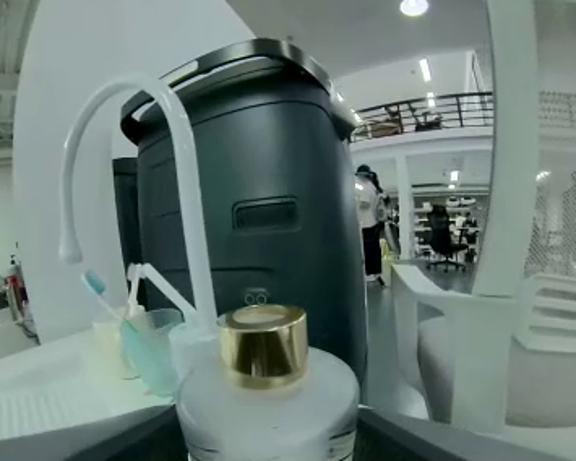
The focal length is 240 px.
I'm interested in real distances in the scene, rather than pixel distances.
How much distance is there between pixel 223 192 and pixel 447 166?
17.831ft

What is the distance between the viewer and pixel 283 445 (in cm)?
4.9

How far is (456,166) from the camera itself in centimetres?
449.1

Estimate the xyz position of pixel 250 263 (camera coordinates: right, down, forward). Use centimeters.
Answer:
(-7.2, 6.3, 46.5)

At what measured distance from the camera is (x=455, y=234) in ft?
14.06

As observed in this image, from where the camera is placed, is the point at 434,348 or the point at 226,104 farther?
the point at 226,104

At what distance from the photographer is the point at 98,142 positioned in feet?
1.70

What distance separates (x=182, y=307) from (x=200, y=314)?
31 mm

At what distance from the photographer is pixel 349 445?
0.06 meters

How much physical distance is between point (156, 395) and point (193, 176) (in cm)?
27.0

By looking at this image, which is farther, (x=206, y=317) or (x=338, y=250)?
(x=338, y=250)

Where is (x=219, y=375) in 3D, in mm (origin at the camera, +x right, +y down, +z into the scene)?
(-23, 48, 69)

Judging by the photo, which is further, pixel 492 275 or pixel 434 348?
pixel 434 348

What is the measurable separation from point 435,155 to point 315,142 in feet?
17.38

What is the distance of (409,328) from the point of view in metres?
0.46

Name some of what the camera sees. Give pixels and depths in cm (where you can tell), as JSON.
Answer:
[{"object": "black bin", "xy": [262, 193], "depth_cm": 45.9}, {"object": "clear frosted bottle", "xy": [265, 453]}]

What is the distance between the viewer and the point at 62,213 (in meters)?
0.23

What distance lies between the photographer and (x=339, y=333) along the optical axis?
469 mm
